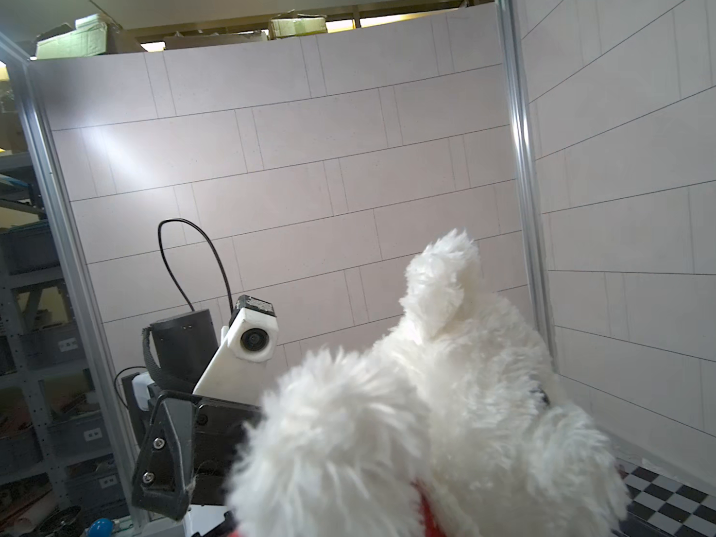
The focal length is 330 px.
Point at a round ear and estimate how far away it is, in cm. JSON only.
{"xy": [445, 274], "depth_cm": 12.0}
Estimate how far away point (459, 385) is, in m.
0.110
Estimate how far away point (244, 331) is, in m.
0.253
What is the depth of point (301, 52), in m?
0.743
